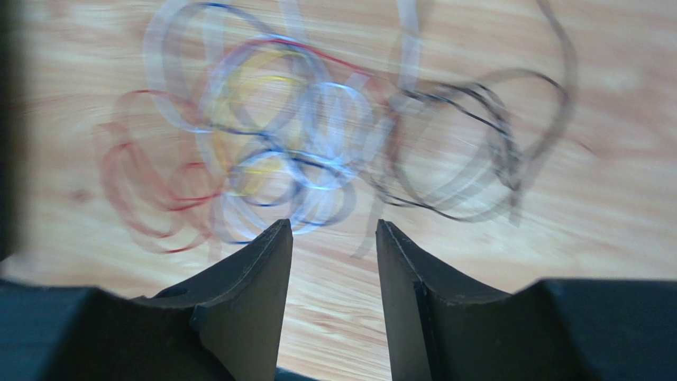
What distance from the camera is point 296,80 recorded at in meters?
0.249

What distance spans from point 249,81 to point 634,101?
0.842ft

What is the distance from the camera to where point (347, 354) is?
0.297 metres

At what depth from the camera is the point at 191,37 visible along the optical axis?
0.845 feet

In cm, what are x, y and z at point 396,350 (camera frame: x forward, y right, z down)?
(9.7, 1.8, 4.6)

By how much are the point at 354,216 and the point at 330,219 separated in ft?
0.064

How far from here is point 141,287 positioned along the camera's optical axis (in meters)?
0.326

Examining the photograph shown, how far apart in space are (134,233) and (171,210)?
1.93 inches

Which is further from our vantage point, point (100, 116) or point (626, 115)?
point (100, 116)

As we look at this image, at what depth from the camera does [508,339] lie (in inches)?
1.61

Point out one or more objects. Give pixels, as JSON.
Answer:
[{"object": "cables", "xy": [310, 158]}]

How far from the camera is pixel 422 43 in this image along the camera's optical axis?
227 millimetres

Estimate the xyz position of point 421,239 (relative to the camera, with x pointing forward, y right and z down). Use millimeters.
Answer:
(259, 66, 38)

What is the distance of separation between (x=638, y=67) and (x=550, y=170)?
76mm

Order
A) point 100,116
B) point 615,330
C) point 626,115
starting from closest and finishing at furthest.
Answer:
point 615,330 < point 626,115 < point 100,116

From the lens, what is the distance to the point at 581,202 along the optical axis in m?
0.231

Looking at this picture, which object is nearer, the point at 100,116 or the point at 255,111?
the point at 255,111

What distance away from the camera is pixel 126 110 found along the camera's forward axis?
0.284 m
